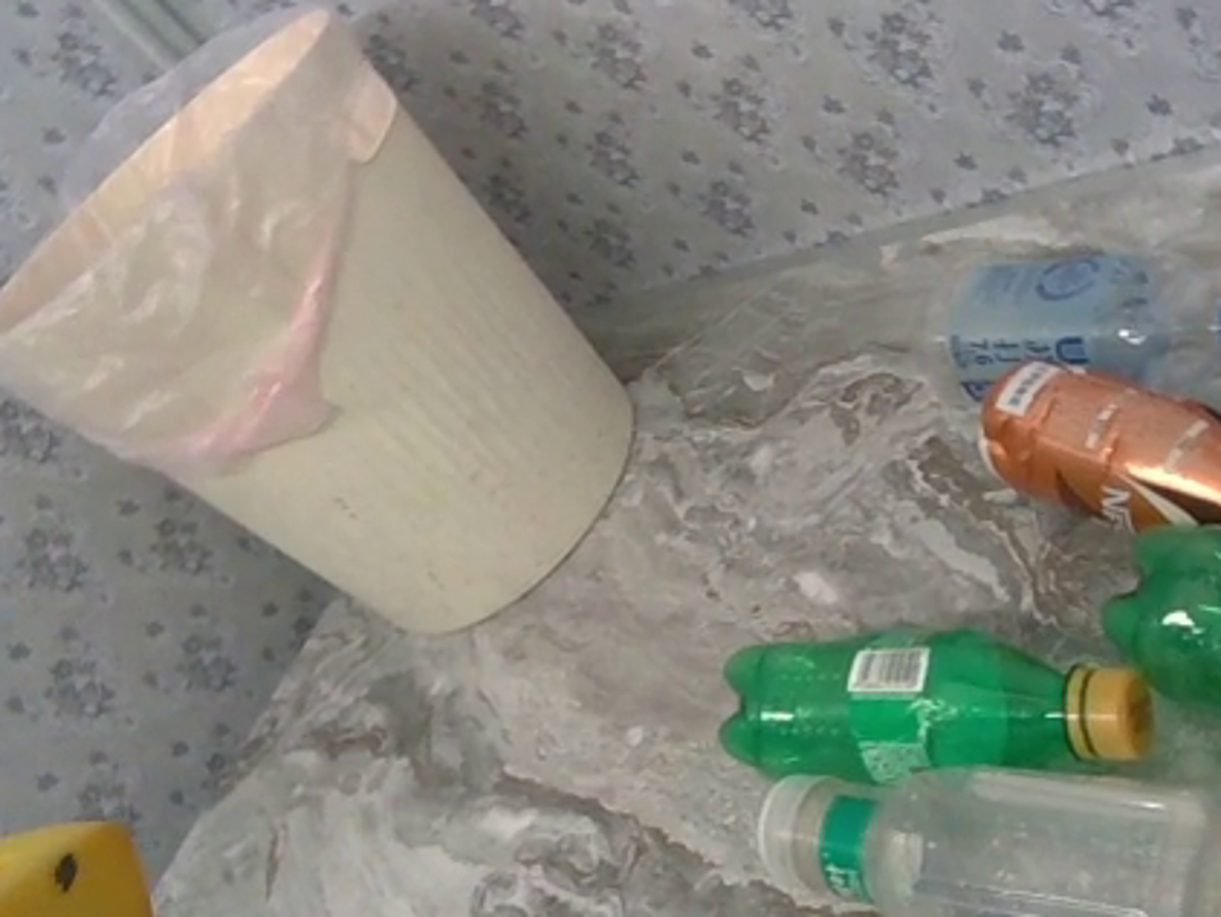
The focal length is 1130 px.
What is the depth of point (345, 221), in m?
0.56
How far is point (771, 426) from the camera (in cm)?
65.0
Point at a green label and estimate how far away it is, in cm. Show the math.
Location: (846, 846)
Edge pixels: (843, 894), (849, 796)
Span in pixels = sqrt((849 - 843)^2 + (894 - 796)^2) = 98 px
Physical span: about 3.3 cm
Distance = focal length * physical span / span in pixels = 1130 * 3.3 / 98 = 38.1 cm
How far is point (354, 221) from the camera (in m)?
0.56
